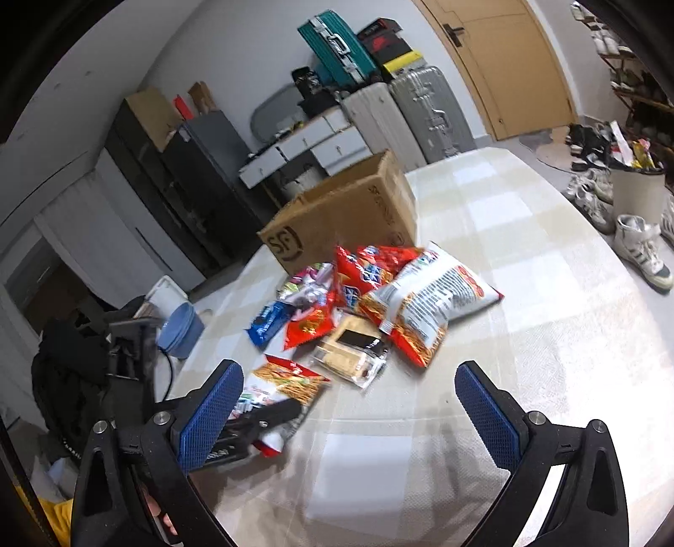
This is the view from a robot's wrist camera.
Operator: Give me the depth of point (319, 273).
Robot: Point (319, 273) is at a depth of 337 mm.
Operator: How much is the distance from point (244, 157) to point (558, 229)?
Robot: A string stretched from point (244, 157) to point (558, 229) would measure 2797 mm.
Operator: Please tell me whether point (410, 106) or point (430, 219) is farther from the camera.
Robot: Between point (430, 219) and point (410, 106), the one that lies farther from the camera is point (410, 106).
